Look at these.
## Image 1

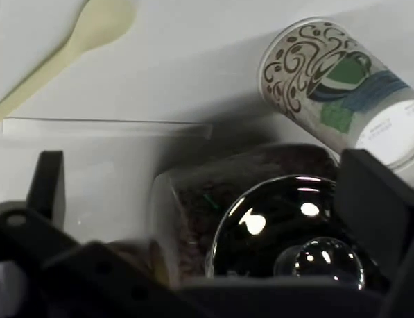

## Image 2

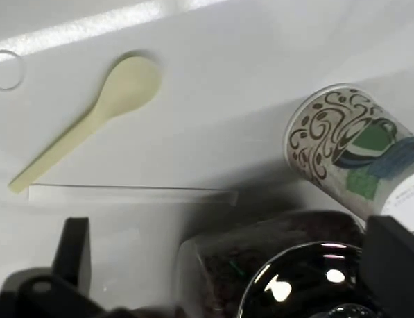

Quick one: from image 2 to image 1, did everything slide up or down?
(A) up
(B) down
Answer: A
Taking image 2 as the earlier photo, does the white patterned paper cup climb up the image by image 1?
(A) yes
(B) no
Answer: A
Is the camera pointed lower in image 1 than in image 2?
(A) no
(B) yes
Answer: B
